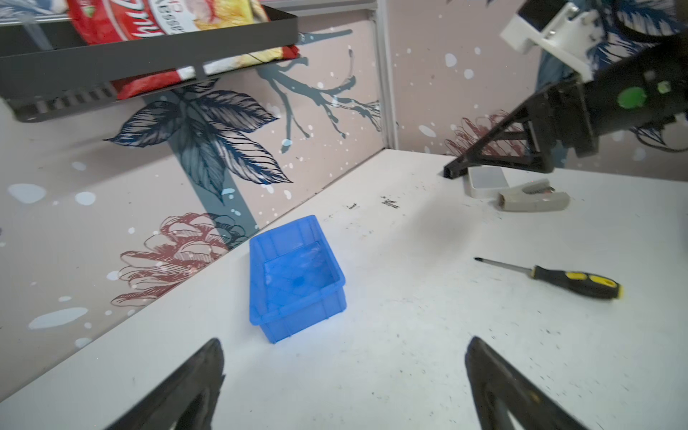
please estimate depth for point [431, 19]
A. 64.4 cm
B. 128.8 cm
A
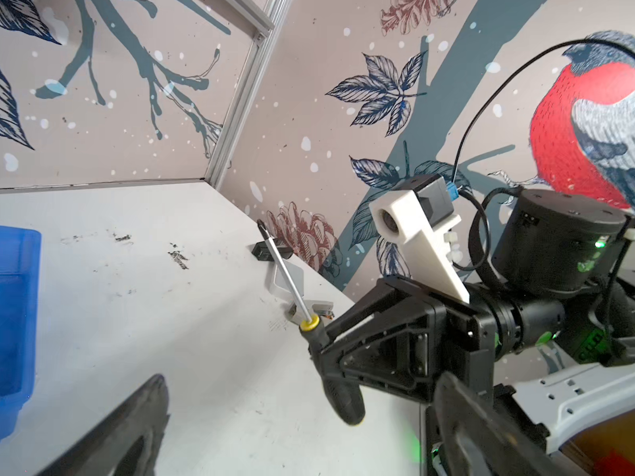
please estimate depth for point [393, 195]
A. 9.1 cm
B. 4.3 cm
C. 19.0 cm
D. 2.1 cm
C
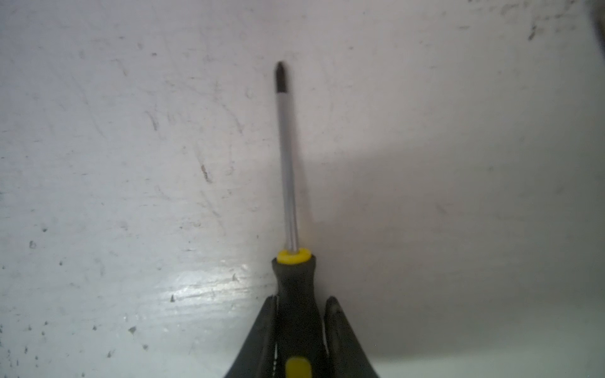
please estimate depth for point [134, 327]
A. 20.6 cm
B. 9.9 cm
B
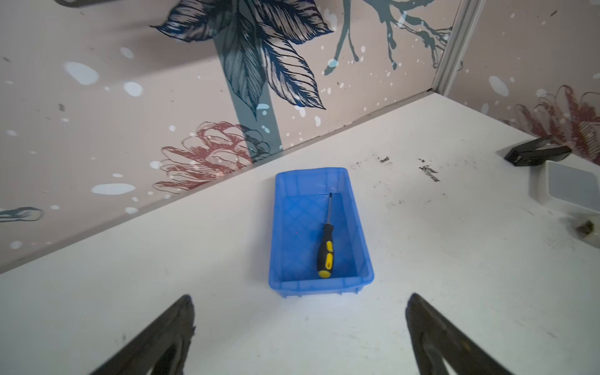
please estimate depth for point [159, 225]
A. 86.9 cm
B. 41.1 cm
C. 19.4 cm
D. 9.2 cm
B
